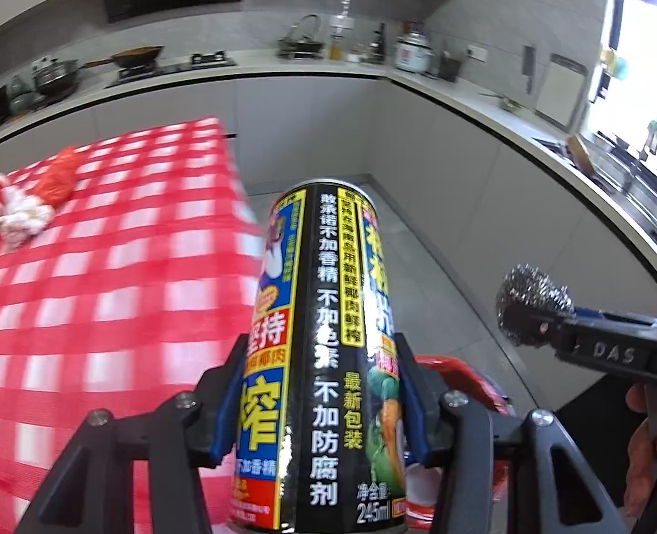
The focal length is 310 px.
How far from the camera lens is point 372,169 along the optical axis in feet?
6.445

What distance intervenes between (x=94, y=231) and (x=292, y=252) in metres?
0.266

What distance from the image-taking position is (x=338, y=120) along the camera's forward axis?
1.662m

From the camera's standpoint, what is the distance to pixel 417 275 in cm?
151.6

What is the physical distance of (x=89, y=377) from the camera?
0.477ft

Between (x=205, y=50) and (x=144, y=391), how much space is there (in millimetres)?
2127

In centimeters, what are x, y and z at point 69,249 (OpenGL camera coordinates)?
(-25.3, 1.6, -22.1)

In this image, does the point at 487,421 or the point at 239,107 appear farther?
the point at 239,107

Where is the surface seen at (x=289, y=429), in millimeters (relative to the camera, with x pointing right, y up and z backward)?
(-10, -42, -71)

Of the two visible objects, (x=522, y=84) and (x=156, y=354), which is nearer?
(x=156, y=354)

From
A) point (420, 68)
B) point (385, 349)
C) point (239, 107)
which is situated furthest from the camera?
point (420, 68)

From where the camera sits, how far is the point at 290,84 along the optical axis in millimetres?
1410

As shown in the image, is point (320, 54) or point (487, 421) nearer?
point (487, 421)

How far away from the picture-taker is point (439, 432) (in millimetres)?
68

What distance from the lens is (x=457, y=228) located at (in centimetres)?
135.9

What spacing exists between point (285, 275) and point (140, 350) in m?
0.136

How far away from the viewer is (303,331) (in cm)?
8.8

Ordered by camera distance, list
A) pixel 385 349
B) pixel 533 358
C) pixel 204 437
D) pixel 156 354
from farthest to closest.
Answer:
pixel 533 358 → pixel 156 354 → pixel 385 349 → pixel 204 437

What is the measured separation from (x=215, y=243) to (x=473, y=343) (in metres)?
1.304

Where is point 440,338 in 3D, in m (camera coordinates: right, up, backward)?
(0.491, -0.311, -1.259)

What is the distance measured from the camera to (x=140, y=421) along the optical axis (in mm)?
68

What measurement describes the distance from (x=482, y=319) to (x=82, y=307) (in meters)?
1.477

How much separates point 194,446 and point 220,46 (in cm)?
218.8
